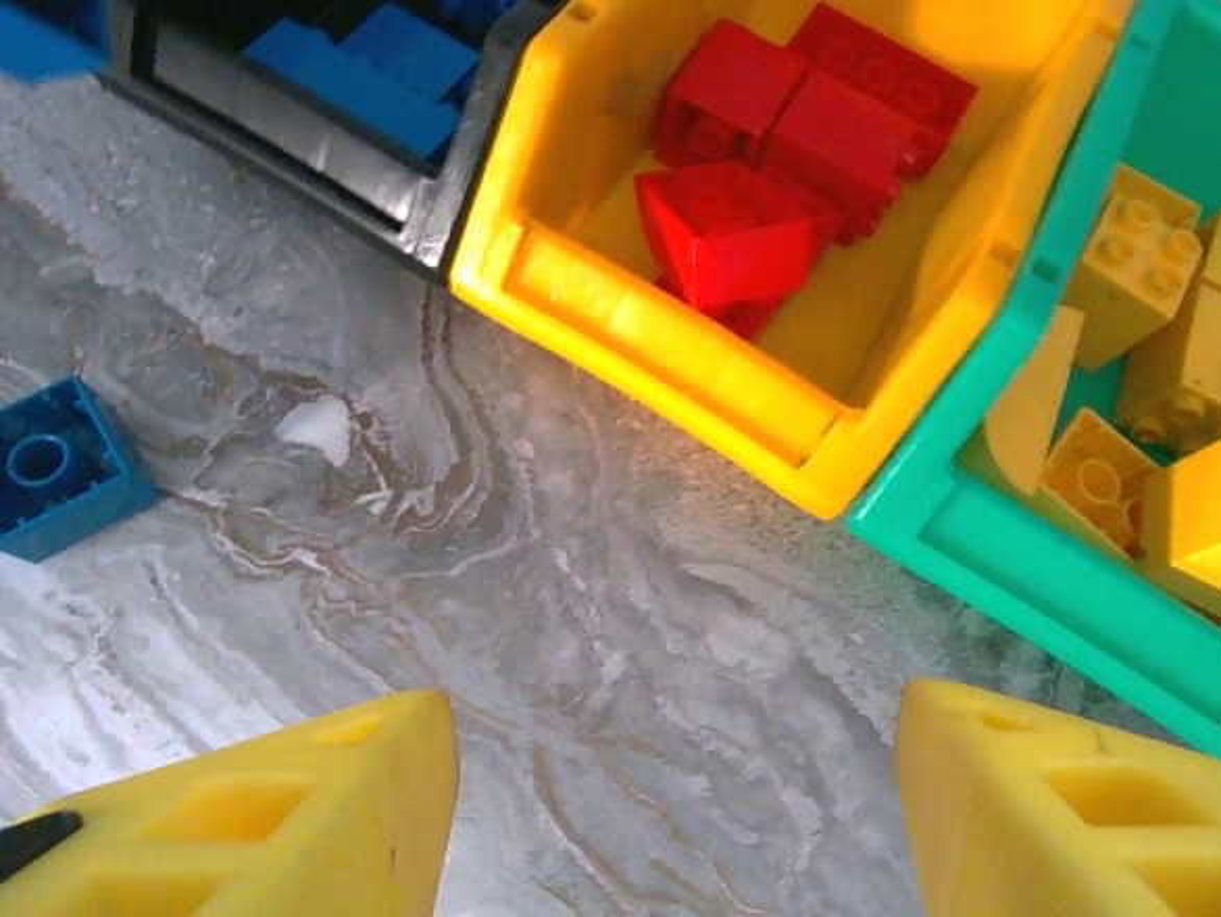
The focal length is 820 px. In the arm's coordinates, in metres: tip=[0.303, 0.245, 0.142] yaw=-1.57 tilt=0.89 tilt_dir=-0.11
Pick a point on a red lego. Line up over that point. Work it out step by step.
Red lego: pixel (849, 51)
Spot straight below the gripper: (612, 765)
Gap right in the image ~ 0.077 m
Gap up in the image ~ 0.224 m
Image right, in the arm's axes = (cos(yaw), sin(yaw)) = (cos(-1.57), sin(-1.57)) = (0.001, -1.000)
Image up, in the arm's axes = (-sin(yaw), cos(yaw)) = (1.000, 0.001)
Move = gap right * image right + gap up * image up = 0.077 * (0.001, -1.000) + 0.224 * (1.000, 0.001) = (0.224, -0.077) m
Goal = tip + move = (0.303, 0.245) + (0.224, -0.077) = (0.527, 0.168) m
Length of the move = sqrt(0.224**2 + (-0.077)**2) = 0.237 m
Lined up before the move (within 0.02 m)? 0.237 >= 0.02, so no
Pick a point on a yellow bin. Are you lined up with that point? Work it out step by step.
Yellow bin: pixel (1011, 1)
Spot straight below the gripper: (612, 765)
Gap right in the image ~ 0.117 m
Gap up in the image ~ 0.214 m
Image right, in the arm's axes = (cos(yaw), sin(yaw)) = (cos(-1.57), sin(-1.57)) = (0.001, -1.000)
Image up, in the arm's axes = (-sin(yaw), cos(yaw)) = (1.000, 0.001)
Move = gap right * image right + gap up * image up = 0.117 * (0.001, -1.000) + 0.214 * (1.000, 0.001) = (0.214, -0.117) m
Goal = tip + move = (0.303, 0.245) + (0.214, -0.117) = (0.517, 0.128) m
Length of the move = sqrt(0.214**2 + (-0.117)**2) = 0.244 m
Lined up (within 0.02 m)? 0.244 >= 0.02, so no
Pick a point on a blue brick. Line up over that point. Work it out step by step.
Blue brick: pixel (76, 478)
Spot straight below the gripper: (612, 765)
Gap right in the image ~ -0.133 m
Gap up in the image ~ 0.065 m
Image right, in the arm's axes = (cos(yaw), sin(yaw)) = (cos(-1.57), sin(-1.57)) = (0.001, -1.000)
Image up, in the arm's axes = (-sin(yaw), cos(yaw)) = (1.000, 0.001)
Move = gap right * image right + gap up * image up = -0.133 * (0.001, -1.000) + 0.065 * (1.000, 0.001) = (0.065, 0.133) m
Goal = tip + move = (0.303, 0.245) + (0.065, 0.133) = (0.368, 0.378) m
Length of the move = sqrt(0.065**2 + 0.133**2) = 0.148 m
Lined up before the move (within 0.02 m)? 0.148 >= 0.02, so no
